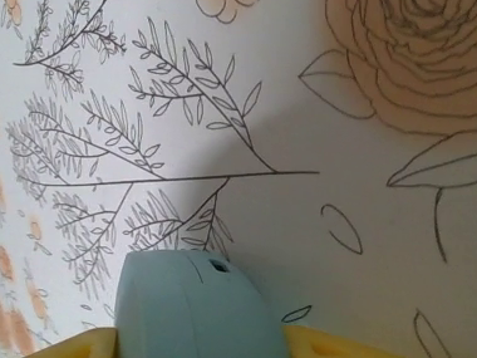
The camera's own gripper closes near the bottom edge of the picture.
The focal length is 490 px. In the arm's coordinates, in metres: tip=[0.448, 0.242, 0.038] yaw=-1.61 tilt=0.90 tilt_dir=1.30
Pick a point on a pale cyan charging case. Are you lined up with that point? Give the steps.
Pale cyan charging case: at (192, 297)
Spot straight below the gripper: (278, 309)
Gap right in the image ≈ 0.004 m
Gap up in the image ≈ 0.015 m
Image right, in the arm's axes = (cos(yaw), sin(yaw)) = (cos(-1.61), sin(-1.61)) = (-0.039, -0.999)
Image up, in the arm's axes = (-sin(yaw), cos(yaw)) = (0.999, -0.039)
Move = gap right × image right + gap up × image up = 0.004 × (-0.039, -0.999) + 0.015 × (0.999, -0.039) = (0.015, -0.005) m
New position = tip + move = (0.448, 0.242) + (0.015, -0.005) = (0.463, 0.237) m
Distance to move = √(0.015² + (-0.005)²) = 0.016 m
Lined up (within 0.02 m)? 0.016 < 0.02, so yes
